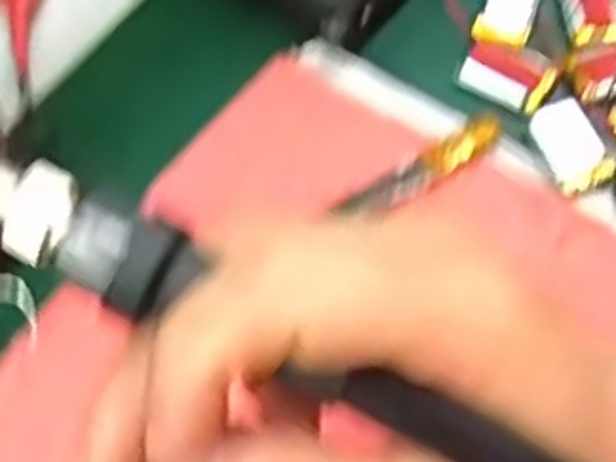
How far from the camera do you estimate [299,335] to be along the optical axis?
0.575 feet

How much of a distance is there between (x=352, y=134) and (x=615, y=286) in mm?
100

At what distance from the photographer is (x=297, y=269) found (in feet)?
0.588

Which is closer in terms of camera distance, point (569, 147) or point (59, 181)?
point (59, 181)

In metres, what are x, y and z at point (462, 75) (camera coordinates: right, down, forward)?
(0.055, -0.054, 0.372)

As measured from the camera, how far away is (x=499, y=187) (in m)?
0.346

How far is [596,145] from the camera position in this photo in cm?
35.2

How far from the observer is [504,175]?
349 millimetres

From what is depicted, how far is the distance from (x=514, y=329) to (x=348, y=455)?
39 mm

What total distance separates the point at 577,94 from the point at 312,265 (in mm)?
217

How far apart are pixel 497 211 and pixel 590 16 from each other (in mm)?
89

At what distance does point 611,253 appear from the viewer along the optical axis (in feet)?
1.075

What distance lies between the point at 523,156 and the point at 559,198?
21 millimetres

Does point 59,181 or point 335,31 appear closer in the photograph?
point 59,181

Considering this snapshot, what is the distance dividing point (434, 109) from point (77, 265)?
0.195m

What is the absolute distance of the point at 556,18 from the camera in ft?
1.266

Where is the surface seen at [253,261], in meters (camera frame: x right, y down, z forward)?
(-0.009, 0.005, 0.178)

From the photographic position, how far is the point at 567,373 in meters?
0.196

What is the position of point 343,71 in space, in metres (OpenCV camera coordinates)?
(0.013, -0.055, 0.375)

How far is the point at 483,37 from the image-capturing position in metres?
0.381
